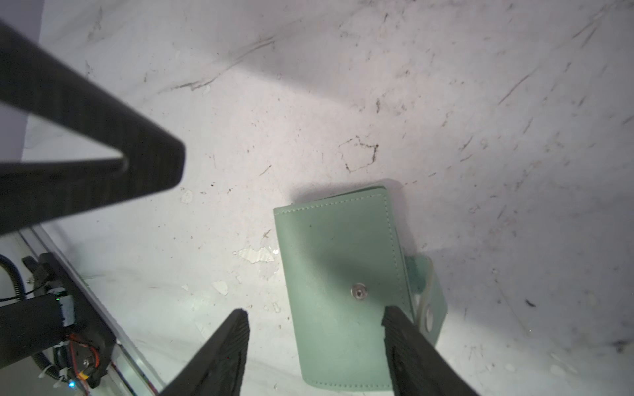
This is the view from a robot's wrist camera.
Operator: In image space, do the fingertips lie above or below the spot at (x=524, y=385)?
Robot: above
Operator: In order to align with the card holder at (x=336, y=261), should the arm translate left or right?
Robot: right
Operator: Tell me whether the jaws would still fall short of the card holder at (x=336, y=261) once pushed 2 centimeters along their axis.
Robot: yes
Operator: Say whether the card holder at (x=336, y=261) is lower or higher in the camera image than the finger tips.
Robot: higher
